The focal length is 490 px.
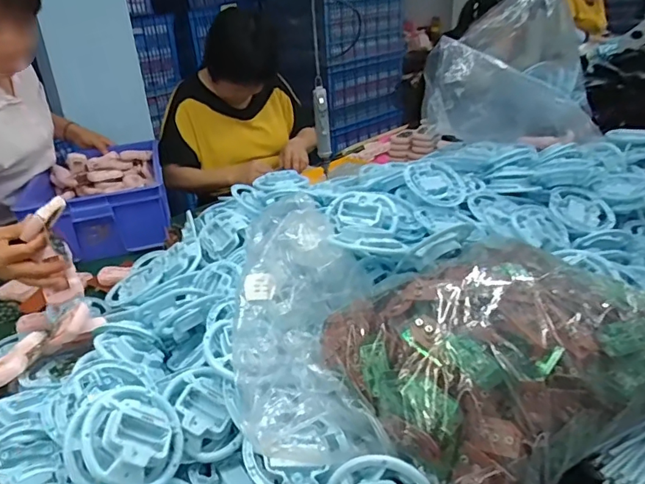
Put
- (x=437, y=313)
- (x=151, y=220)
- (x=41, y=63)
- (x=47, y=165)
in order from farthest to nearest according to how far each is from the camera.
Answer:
(x=41, y=63) → (x=47, y=165) → (x=151, y=220) → (x=437, y=313)

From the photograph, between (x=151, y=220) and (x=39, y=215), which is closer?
(x=39, y=215)

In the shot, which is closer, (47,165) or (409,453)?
(409,453)

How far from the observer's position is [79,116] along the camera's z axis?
7.616 ft

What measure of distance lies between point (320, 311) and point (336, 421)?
0.14m

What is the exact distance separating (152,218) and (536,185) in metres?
0.77

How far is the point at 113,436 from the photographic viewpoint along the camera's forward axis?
17.95 inches

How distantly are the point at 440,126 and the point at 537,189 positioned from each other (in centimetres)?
38.6

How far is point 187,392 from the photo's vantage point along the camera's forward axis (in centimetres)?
53.8

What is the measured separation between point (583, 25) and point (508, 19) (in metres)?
1.23

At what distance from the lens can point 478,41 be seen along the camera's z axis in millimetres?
1287

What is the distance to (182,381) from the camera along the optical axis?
1.837 feet

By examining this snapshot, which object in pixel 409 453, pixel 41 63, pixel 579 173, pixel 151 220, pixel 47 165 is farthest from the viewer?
pixel 41 63

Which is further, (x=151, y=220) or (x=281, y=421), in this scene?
(x=151, y=220)

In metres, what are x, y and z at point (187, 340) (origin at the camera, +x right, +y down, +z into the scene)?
(-0.181, 0.132, 0.636)

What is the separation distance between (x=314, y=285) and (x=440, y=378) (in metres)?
0.21

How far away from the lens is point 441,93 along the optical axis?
117.3cm

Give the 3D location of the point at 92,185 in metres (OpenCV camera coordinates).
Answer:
(-0.626, -0.154, 1.261)

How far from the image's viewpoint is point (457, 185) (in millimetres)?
842

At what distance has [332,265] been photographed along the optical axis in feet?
2.12

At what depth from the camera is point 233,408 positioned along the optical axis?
51.4cm

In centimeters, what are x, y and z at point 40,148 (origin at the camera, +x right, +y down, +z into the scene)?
(-71.1, -23.7, 115.3)

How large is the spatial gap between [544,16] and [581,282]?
2.825ft
